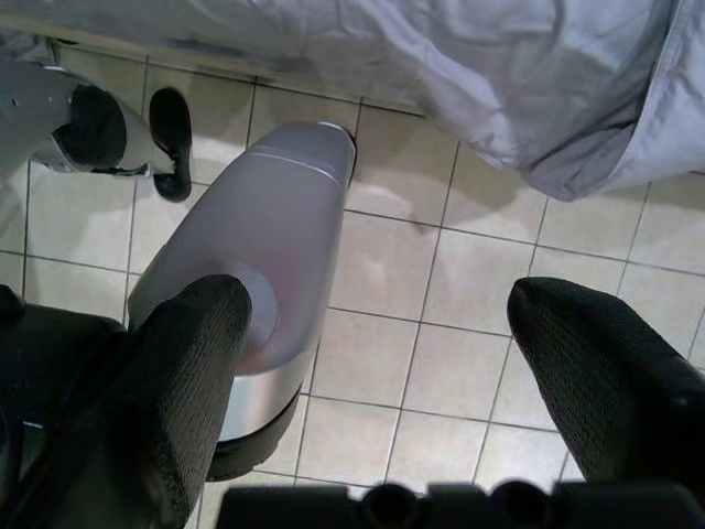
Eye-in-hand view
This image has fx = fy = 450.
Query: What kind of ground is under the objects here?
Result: The ground is covered in light beige square tiles with dark grout lines.
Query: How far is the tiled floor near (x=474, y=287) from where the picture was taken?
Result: 80.0 cm
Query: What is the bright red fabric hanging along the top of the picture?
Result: The fabric along the top is not bright red; it is a pale greyish-lavender cloth.
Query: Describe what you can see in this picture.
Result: The camera looks down between two dark, textured gripper fingers. Below them is a smooth grey, rounded robot-like base, with part of another grey machine at the upper left. Pale, wrinkled cloth hangs across the top.
